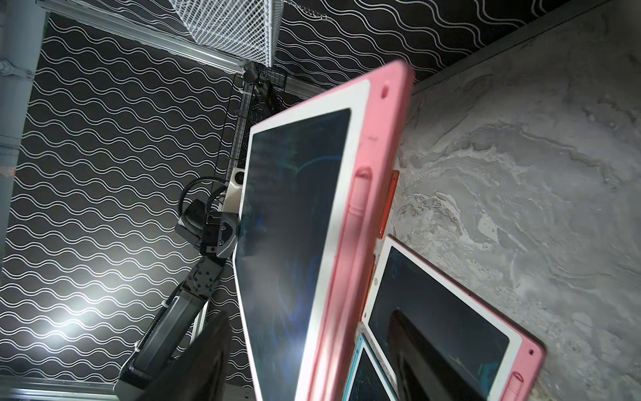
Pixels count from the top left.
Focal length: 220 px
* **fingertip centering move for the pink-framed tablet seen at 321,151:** Right by 0.004 m, then up by 0.057 m
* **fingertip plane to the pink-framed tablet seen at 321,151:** 0.046 m
